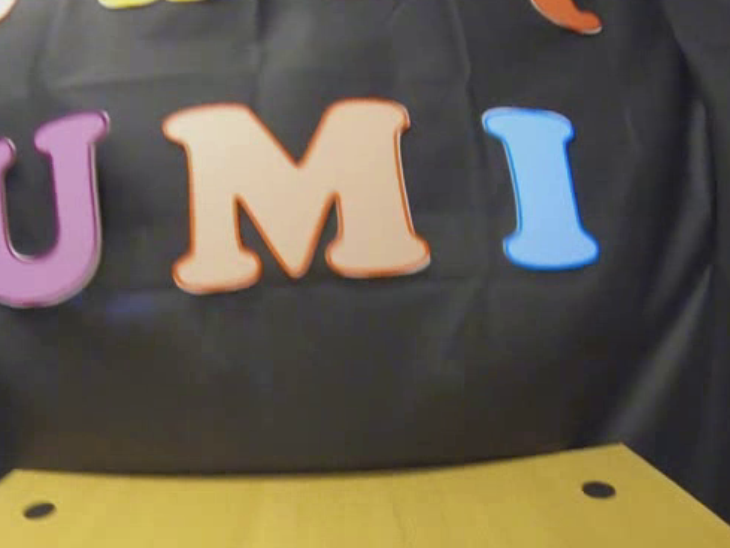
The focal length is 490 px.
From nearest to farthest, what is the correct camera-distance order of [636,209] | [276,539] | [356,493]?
[276,539] → [356,493] → [636,209]

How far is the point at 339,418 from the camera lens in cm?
65.2

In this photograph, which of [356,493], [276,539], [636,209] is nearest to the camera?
[276,539]

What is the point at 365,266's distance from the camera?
648mm

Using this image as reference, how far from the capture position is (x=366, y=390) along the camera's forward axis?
65.5 cm

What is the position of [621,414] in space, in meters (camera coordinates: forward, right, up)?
(0.713, 0.455, -0.243)

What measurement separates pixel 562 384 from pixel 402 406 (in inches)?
10.65

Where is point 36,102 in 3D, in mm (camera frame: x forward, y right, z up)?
(561, -466, 335)

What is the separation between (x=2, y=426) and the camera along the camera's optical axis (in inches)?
22.53

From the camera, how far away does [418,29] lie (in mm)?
676

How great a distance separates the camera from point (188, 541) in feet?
1.482

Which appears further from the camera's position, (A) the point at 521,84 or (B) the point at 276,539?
(A) the point at 521,84

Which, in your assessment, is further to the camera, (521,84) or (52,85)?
(521,84)

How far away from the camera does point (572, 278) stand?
0.696 m

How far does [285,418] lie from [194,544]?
9.61 inches

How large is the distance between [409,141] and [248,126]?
0.721 ft

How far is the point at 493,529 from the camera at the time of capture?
478 millimetres

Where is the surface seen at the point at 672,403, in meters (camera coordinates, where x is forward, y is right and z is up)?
(0.695, 0.557, -0.216)

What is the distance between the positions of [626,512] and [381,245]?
1.718 feet

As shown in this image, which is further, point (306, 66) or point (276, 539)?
point (306, 66)

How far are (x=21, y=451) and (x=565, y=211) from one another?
0.975m

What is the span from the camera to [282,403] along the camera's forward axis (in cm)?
63.8

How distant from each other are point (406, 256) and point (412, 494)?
368 mm
